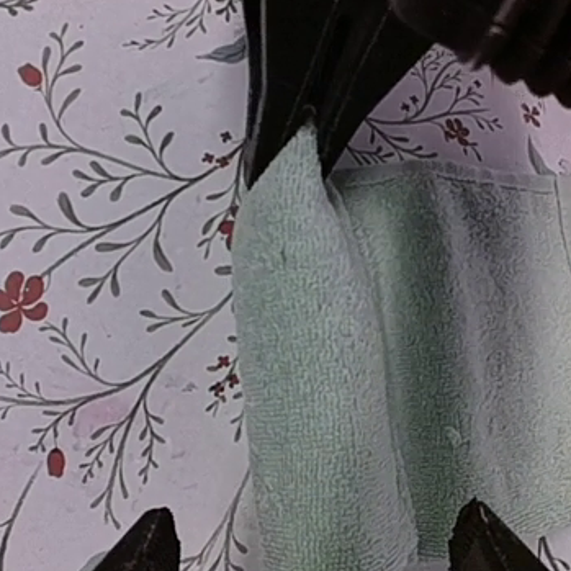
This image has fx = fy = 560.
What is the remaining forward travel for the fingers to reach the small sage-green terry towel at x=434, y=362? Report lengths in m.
Approximately 0.074 metres.
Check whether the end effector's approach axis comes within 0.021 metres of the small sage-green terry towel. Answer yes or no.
No.
